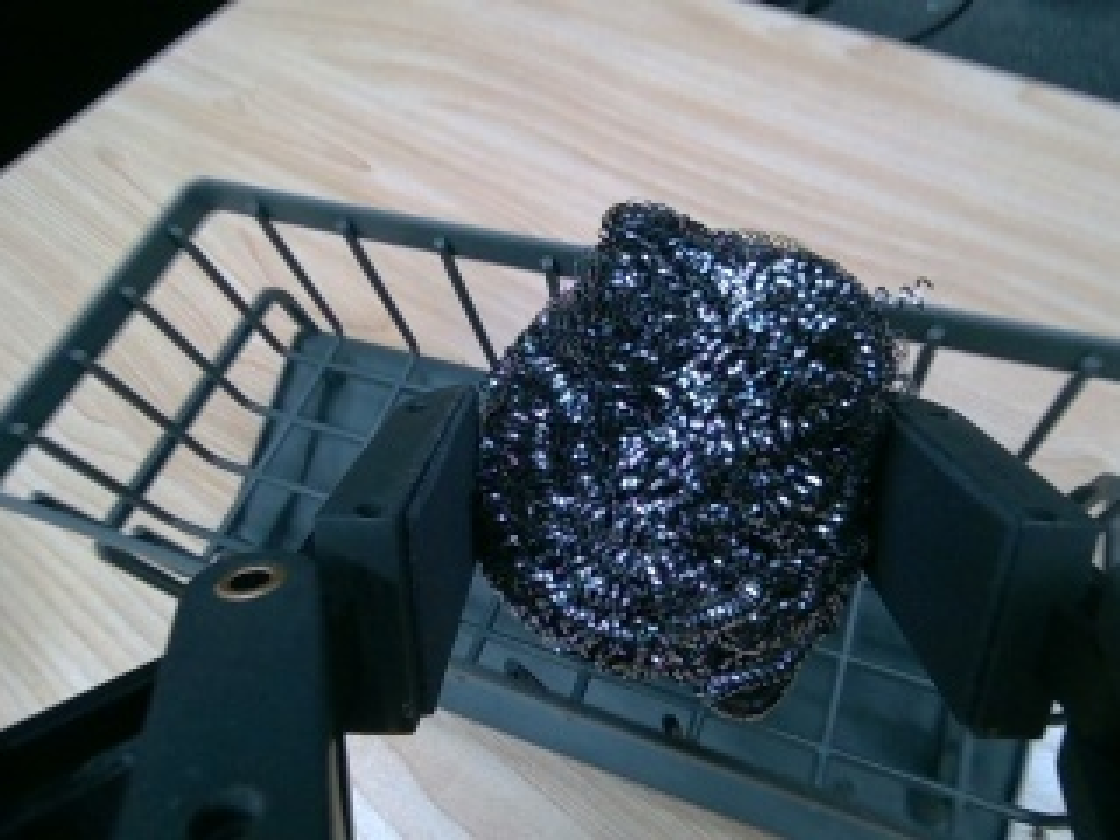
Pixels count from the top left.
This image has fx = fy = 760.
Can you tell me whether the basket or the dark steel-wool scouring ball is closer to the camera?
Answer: The dark steel-wool scouring ball.
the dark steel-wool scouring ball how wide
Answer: 5.1 centimeters.
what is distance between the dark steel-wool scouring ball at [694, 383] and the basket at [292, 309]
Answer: 18.4 centimeters.
